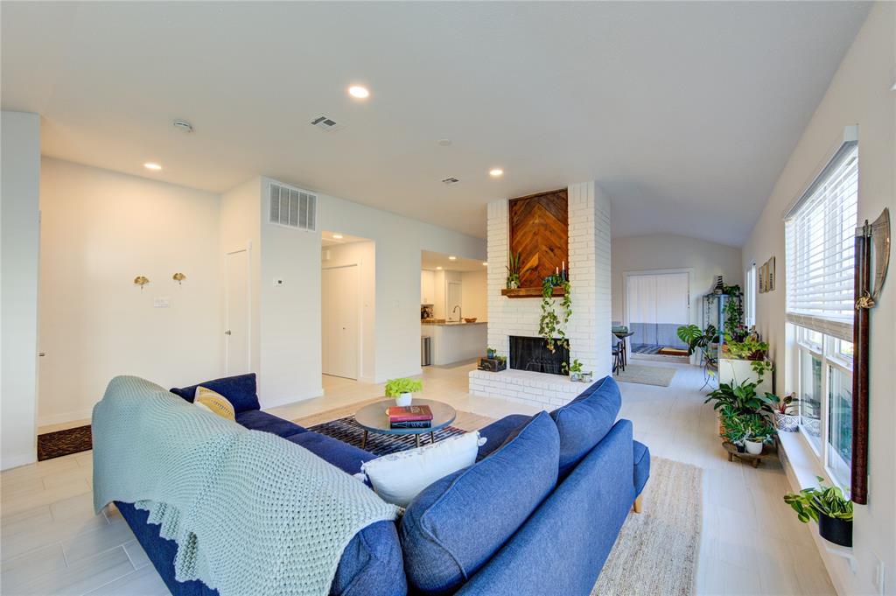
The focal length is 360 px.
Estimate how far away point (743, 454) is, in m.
2.897
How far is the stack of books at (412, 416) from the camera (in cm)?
264.8
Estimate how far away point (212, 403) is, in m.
2.375
